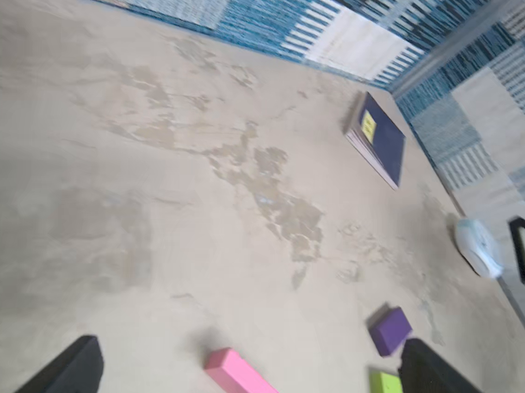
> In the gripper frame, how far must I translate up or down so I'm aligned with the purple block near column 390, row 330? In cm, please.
21.8 cm down
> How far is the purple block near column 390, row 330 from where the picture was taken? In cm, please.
35.4 cm
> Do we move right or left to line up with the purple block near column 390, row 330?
right
